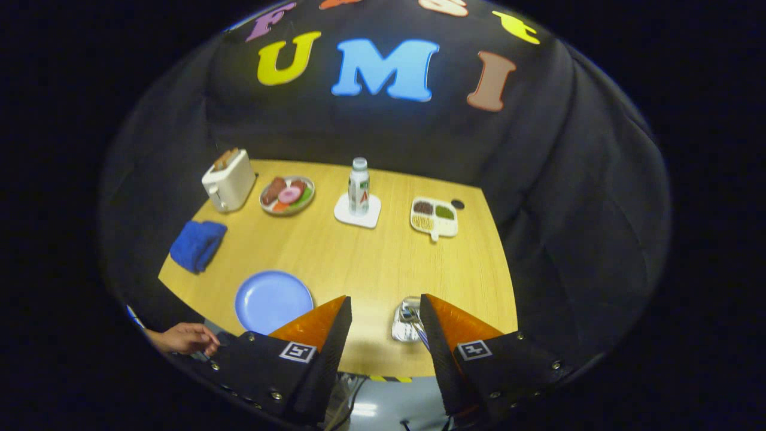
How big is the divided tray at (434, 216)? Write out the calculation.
True size ≈ 16.0 cm
Edge pixels: (409, 217), (458, 222)
Size in the image = √((458 - 409)² + (222 - 217)²) = 49 px
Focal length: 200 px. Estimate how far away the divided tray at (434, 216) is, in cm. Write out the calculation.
Depth = focal length × true size / size in the image = 200 × 16.0 / 49 = 65.3 cm
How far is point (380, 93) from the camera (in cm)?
50.2
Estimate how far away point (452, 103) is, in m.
0.492
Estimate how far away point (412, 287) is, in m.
0.450
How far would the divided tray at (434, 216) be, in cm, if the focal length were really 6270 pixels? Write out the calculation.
Depth = focal length × true size / size in the image = 6270 × 16.0 / 49 = 2047.3 cm
